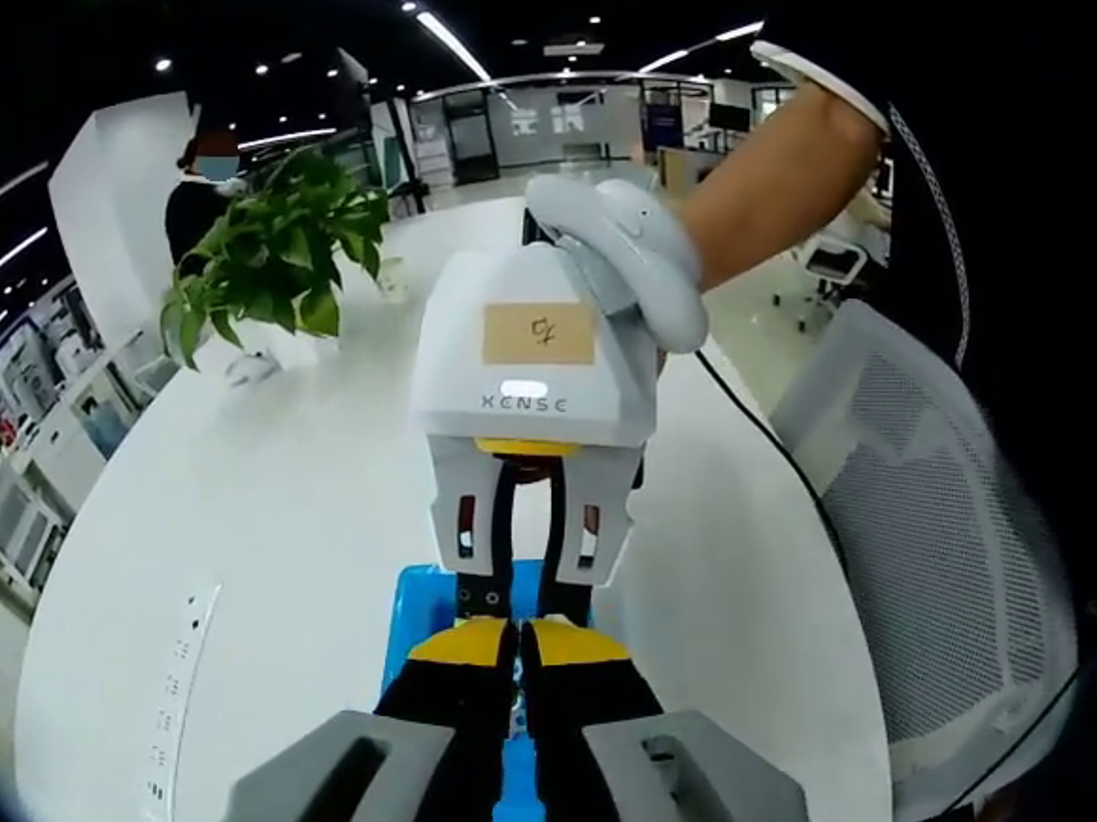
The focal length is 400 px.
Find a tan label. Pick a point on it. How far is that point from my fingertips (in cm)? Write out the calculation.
Where the fingertips would meet: pixel (527, 627), depth ≈ 11.6 cm
Tan label: pixel (522, 333), depth ≈ 8.9 cm
Ahead = object depth − fingertip depth = 8.9 − 11.6 = -2.7 cm
Right of the fingertips ≈ -0.2 cm
Down from the fingertips ≈ -8.3 cm
Distance = √(ahead² + right² + down²) = √((-2.7)² + (-0.2)² + (-8.3)²) = 8.7 cm
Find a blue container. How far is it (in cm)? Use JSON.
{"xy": [425, 590], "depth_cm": 25.7}
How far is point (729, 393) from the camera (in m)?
0.400
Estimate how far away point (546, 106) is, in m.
4.392
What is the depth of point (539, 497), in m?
0.342
